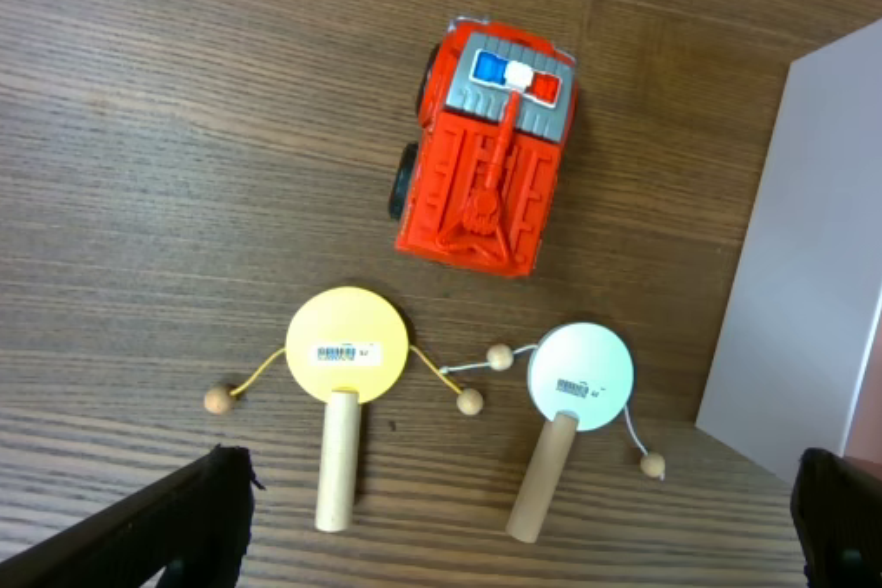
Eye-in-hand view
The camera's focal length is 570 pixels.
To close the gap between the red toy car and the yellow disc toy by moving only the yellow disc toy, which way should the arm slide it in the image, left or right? right
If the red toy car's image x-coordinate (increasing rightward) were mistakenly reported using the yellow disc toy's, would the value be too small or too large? too small
